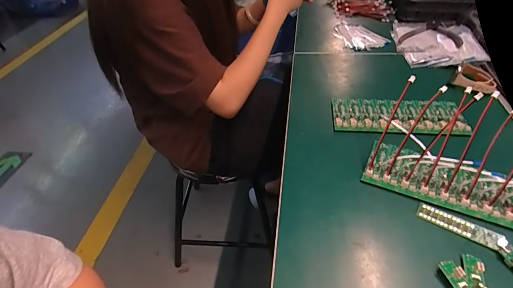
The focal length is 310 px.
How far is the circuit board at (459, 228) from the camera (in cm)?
35.0
